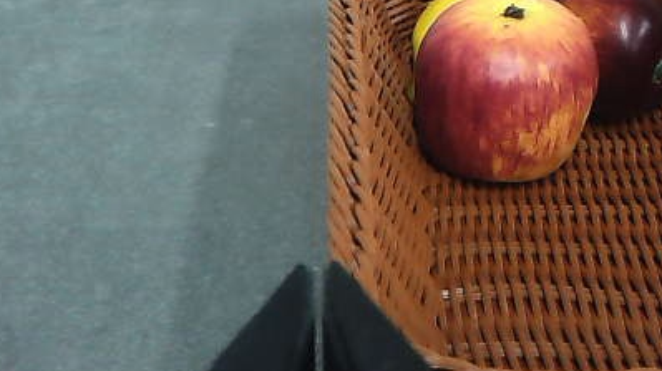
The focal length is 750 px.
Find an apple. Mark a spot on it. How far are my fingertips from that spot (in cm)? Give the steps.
Where the fingertips would meet: at (325, 286), depth ~ 12.3 cm
Apple: at (503, 67), depth ~ 27.2 cm
Ahead = object depth - fingertip depth = 27.2 - 12.3 = 14.9 cm
Right of the fingertips ~ 6.6 cm
Down from the fingertips ~ -4.4 cm
Distance = sqrt(ahead**2 + right**2 + down**2) = sqrt(14.9**2 + 6.6**2 + (-4.4)**2) = 16.9 cm
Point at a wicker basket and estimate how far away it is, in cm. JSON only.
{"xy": [632, 302], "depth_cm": 25.7}
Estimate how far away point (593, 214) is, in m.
0.293
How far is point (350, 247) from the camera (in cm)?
21.2
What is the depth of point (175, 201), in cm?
32.6
